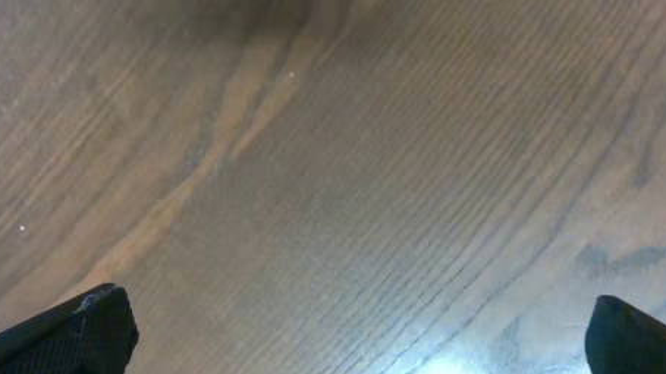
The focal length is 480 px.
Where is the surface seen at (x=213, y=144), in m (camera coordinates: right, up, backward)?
(-0.071, 0.026, -0.288)

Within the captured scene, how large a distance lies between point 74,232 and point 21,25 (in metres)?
0.14

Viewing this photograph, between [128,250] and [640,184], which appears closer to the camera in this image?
[640,184]

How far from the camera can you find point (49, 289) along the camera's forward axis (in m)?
0.31

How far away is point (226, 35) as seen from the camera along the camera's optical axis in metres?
0.28

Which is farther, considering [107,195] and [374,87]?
[107,195]

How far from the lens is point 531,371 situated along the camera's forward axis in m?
0.27

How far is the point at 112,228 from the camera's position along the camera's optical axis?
0.30 m

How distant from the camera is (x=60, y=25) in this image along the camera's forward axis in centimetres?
29.9

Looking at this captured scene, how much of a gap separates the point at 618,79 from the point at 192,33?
0.813 ft

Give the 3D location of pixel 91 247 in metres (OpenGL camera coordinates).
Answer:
(-0.149, -0.037, -0.303)

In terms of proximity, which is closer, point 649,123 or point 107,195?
point 649,123

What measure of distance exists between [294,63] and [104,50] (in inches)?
4.74

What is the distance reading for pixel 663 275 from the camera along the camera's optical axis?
0.26 metres

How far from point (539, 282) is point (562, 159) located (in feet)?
0.23

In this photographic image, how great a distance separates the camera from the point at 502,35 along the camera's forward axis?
0.26 metres

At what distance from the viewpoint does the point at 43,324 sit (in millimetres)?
80

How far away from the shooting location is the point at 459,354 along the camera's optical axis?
0.27m

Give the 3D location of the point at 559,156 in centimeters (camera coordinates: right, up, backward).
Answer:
(12.7, 1.7, -25.9)

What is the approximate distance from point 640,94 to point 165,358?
1.037ft

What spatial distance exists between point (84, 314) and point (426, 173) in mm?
210
